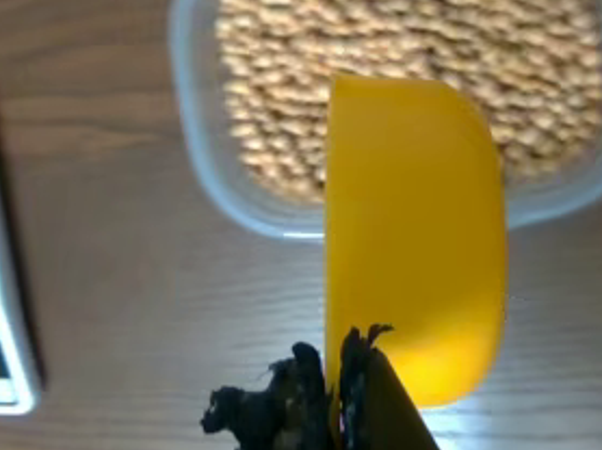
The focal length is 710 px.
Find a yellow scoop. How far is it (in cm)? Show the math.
Position in the image: (412, 210)
Endpoints: (325, 242), (505, 242)
Apparent size = 505 - 325 = 180 px
True size ≈ 3.1 cm
Depth = focal length * true size / apparent size = 710 * 3.1 / 180 = 12.2 cm
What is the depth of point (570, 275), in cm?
30.6
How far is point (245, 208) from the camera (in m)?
0.261
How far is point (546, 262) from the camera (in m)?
0.308
